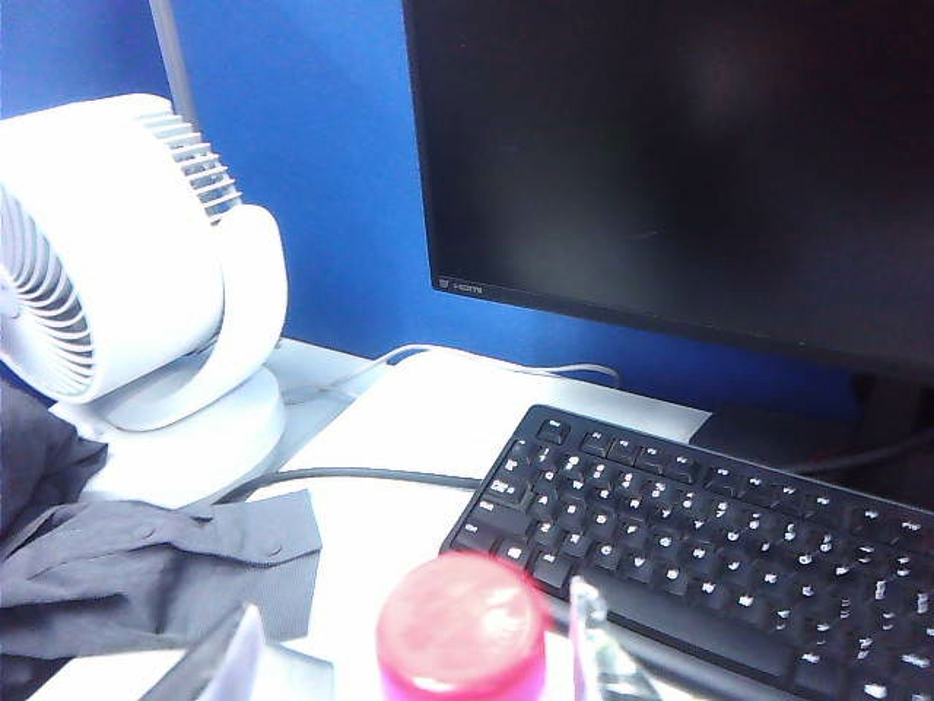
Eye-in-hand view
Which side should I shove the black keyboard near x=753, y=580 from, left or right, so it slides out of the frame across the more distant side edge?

right

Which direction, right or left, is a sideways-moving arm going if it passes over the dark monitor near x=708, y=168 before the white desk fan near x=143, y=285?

left

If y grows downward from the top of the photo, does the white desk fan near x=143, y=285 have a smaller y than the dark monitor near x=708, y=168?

no

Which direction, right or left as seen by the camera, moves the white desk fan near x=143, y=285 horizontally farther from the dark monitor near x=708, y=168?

left

